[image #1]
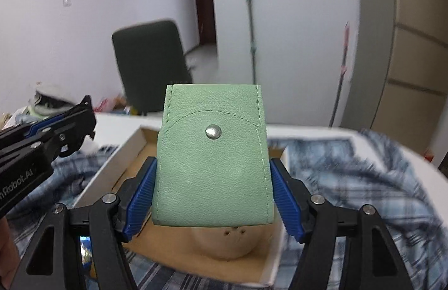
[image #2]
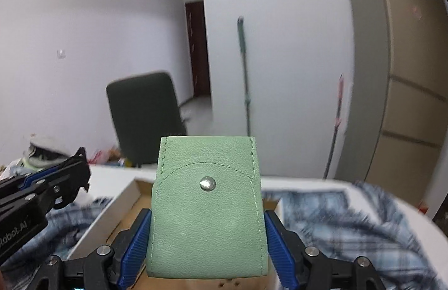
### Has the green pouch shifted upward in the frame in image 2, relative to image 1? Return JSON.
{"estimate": "no"}

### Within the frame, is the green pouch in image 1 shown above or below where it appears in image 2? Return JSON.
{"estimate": "above"}

